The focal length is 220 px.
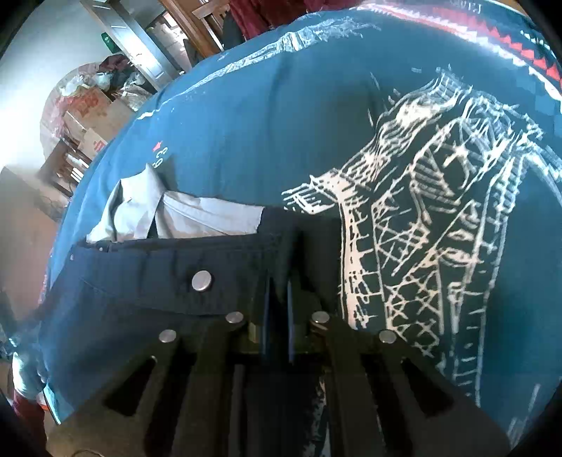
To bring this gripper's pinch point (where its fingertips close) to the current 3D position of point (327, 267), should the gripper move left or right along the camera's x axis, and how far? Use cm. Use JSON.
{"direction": "right", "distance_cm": 2.7}

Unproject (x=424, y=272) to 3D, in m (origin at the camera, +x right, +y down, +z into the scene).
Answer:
(0.069, 0.023, 0.082)

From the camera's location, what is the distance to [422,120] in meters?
0.106

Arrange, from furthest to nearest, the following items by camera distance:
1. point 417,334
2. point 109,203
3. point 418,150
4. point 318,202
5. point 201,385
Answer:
point 109,203 > point 318,202 > point 418,150 > point 417,334 > point 201,385

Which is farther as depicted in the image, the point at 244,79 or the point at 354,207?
the point at 244,79

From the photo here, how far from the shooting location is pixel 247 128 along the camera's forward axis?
211 millimetres

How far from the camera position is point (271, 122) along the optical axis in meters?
0.195

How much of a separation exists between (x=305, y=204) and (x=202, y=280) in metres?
0.089

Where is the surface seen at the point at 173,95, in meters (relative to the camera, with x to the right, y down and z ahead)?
(-0.352, -0.432, 0.571)

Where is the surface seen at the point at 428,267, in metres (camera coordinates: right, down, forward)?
(0.071, 0.021, 0.082)

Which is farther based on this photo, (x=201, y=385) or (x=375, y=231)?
(x=375, y=231)

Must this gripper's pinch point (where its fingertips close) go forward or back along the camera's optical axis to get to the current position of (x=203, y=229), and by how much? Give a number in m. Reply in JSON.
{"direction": "forward", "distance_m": 0.052}

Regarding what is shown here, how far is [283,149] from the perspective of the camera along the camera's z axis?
0.553 ft

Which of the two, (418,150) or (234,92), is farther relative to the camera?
(234,92)

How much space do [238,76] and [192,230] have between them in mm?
340

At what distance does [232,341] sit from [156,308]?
0.106m

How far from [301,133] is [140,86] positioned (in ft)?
7.578

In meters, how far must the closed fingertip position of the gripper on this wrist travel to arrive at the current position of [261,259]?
0.019

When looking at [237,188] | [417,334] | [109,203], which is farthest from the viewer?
[109,203]

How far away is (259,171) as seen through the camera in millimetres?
175

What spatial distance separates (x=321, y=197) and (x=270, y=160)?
0.194 feet

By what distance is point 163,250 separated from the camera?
16.9 cm

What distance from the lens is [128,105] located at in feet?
4.449

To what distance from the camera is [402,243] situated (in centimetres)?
9.4

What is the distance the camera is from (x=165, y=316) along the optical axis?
0.132 m

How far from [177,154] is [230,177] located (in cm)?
13.5

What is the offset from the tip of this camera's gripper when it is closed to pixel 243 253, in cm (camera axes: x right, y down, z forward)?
(-2.4, -1.6, 1.6)
